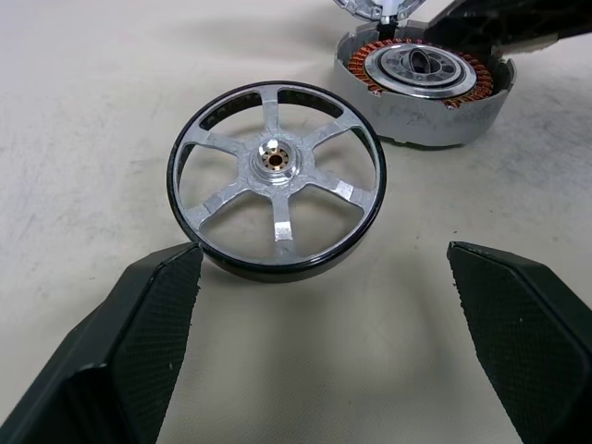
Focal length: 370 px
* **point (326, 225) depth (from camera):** 0.14 m
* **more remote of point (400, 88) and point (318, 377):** point (400, 88)
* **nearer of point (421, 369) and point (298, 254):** point (421, 369)
